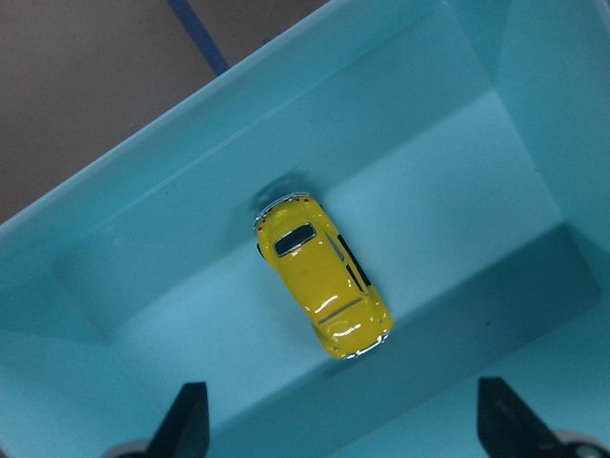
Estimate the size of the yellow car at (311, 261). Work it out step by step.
Actual span ≈ 10.6 cm
Edges: (273, 203), (370, 348)
Span in pixels = √((370 − 273)² + (348 − 203)²) = 174 px
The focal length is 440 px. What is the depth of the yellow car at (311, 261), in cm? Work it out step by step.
Distance = focal length × actual span ÷ span in pixels = 440 × 10.6 ÷ 174 = 26.8 cm
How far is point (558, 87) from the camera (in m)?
0.216
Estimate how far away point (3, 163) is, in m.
0.282
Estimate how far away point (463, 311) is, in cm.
28.7
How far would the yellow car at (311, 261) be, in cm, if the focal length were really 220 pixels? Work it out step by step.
Distance = focal length × actual span ÷ span in pixels = 220 × 10.6 ÷ 174 = 13.4 cm
